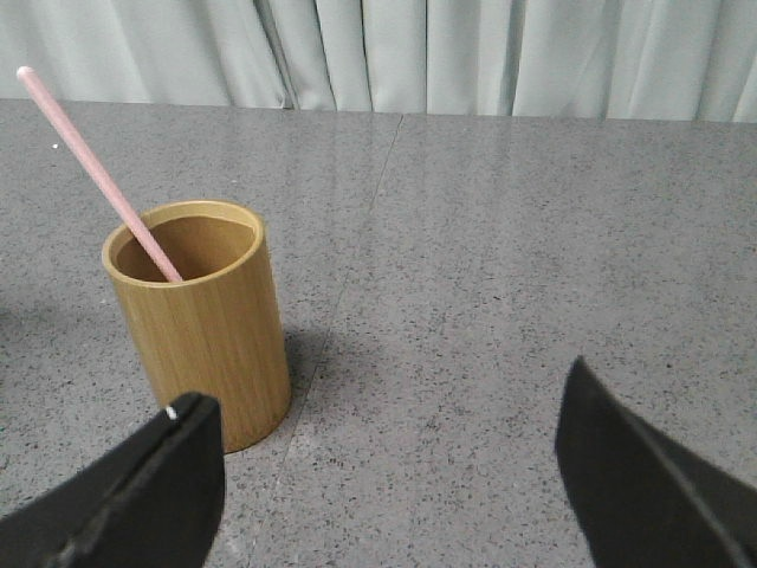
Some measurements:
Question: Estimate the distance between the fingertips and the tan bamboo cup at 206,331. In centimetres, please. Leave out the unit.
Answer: 20.3

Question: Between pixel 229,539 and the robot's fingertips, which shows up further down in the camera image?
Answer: pixel 229,539

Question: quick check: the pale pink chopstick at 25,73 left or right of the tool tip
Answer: left

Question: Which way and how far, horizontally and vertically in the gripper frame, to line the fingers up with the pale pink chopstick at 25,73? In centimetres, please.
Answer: left: 17.1 / up: 6.0

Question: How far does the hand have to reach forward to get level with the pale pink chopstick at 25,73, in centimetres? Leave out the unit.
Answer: 19.6

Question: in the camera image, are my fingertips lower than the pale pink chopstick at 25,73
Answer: yes

